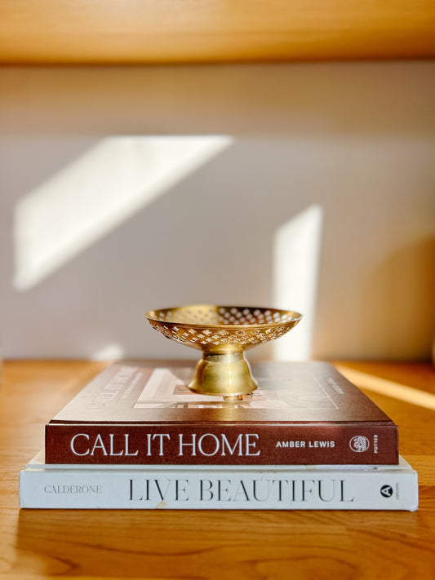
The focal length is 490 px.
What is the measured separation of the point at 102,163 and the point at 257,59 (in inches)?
14.9

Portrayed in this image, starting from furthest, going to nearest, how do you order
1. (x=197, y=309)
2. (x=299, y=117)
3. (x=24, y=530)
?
(x=299, y=117) > (x=197, y=309) > (x=24, y=530)

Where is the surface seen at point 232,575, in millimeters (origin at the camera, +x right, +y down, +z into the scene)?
(11, 210, 360)

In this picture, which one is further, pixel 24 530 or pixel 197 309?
pixel 197 309

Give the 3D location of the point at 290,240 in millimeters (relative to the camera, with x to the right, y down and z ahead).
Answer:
(154, -105, 1031)

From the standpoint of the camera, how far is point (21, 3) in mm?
766

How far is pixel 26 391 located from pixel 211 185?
1.76 feet

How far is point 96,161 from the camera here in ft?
3.36

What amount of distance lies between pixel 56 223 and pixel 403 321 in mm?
761

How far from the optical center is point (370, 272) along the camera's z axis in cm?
103

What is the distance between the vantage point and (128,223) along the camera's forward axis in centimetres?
104

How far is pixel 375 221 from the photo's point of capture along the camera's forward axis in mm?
1021

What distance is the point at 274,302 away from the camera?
1.04 m

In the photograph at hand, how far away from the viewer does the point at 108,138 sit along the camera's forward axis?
1021 millimetres

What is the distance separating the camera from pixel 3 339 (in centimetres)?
106

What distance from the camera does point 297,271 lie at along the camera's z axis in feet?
3.40

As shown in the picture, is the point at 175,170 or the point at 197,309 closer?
the point at 197,309

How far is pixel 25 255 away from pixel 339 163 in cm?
69

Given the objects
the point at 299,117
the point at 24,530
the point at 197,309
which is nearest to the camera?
the point at 24,530

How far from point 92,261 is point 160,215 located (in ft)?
0.57

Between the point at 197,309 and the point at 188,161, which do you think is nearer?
the point at 197,309

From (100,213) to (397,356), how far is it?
0.70m

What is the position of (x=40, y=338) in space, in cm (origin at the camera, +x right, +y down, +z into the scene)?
(-38, 10, 106)
